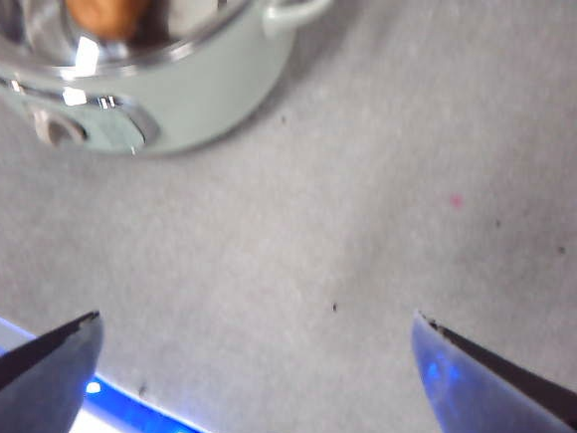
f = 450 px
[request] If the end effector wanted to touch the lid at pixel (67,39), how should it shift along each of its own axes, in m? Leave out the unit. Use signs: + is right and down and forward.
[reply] (-0.145, -0.088, 0.244)
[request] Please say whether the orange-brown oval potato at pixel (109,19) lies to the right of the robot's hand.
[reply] No.
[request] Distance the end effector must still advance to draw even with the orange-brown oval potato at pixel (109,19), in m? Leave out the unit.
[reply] 0.233
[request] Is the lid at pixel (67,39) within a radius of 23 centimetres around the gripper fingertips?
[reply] No.
